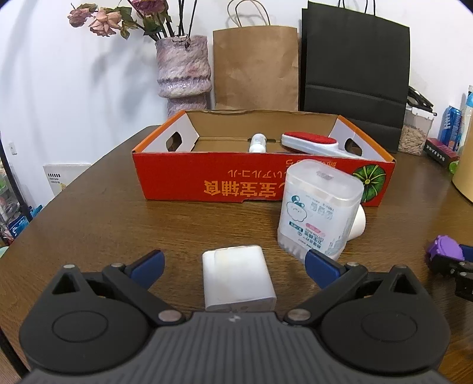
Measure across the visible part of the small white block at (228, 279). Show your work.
Physical size ~ 4.9 cm
Edges: (203, 281), (270, 277)
Apparent size = sqrt((270 - 203)**2 + (281 - 277)**2) = 67 px
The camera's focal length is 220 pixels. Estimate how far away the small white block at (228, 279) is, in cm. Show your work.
Distance from the camera = focal length * physical size / apparent size = 220 * 4.9 / 67 = 16.1 cm
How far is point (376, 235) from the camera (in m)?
0.218
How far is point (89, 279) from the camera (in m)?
0.077
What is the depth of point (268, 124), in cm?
43.3
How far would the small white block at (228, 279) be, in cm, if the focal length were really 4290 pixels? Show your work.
Distance from the camera = focal length * physical size / apparent size = 4290 * 4.9 / 67 = 313.7 cm
